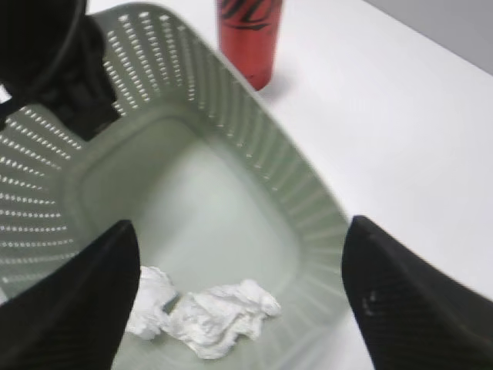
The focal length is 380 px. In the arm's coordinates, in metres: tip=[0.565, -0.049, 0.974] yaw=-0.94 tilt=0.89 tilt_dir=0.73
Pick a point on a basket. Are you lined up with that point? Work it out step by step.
Basket: at (223, 200)
Spot straight below the gripper: (269, 309)
Offset right in the picture ≈ -0.035 m
Offset up in the picture ≈ 0.088 m
Picture right, in the arm's axes = (cos(yaw), sin(yaw)) = (cos(-0.94), sin(-0.94)) = (0.590, -0.808)
Picture up, in the arm's axes = (-sin(yaw), cos(yaw)) = (0.808, 0.590)
Move = offset right × picture right + offset up × picture up = -0.035 × (0.590, -0.808) + 0.088 × (0.808, 0.590) = (0.050, 0.080) m
New position = tip + move = (0.565, -0.049) + (0.050, 0.080) = (0.615, 0.031) m
Length of the move = √(0.050² + 0.080²) = 0.094 m
Lined up (within 0.02 m)? 0.094 ≥ 0.02, so no
